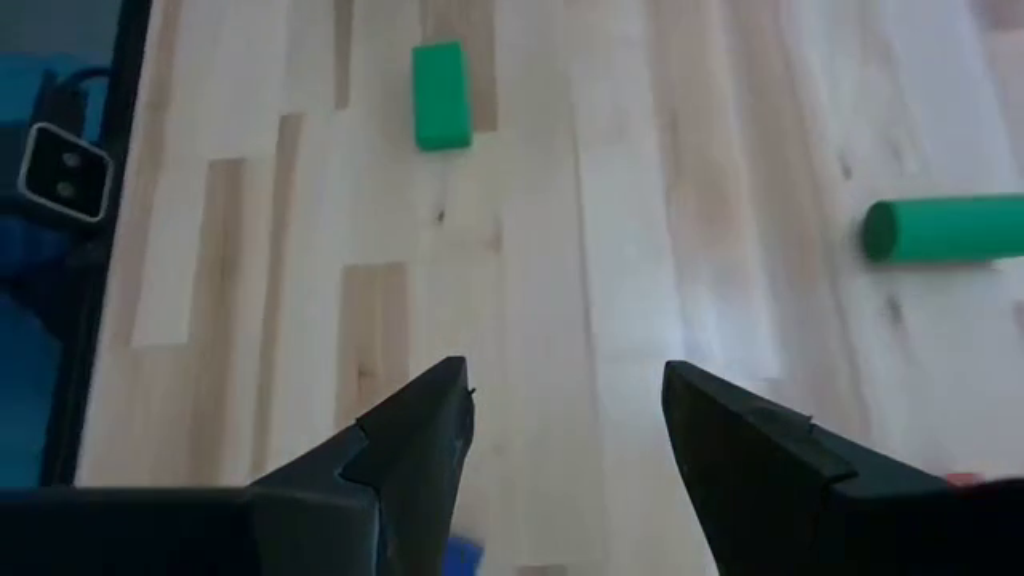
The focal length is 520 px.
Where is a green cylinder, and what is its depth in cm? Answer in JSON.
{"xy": [944, 228], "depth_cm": 22.8}
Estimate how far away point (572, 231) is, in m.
0.275
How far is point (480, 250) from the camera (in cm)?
27.7
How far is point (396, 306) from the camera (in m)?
0.274
